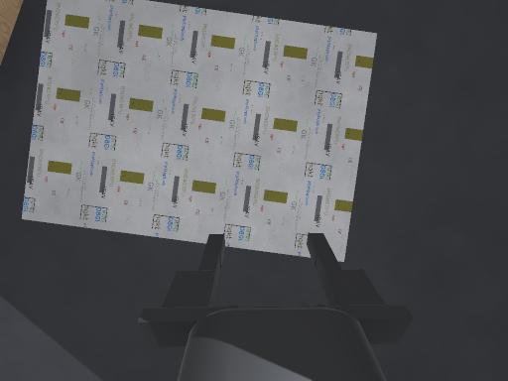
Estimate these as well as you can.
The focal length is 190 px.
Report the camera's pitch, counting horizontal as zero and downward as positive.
around 89°
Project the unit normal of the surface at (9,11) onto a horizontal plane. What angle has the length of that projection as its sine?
around 90°
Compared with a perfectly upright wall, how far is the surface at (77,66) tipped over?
around 90°
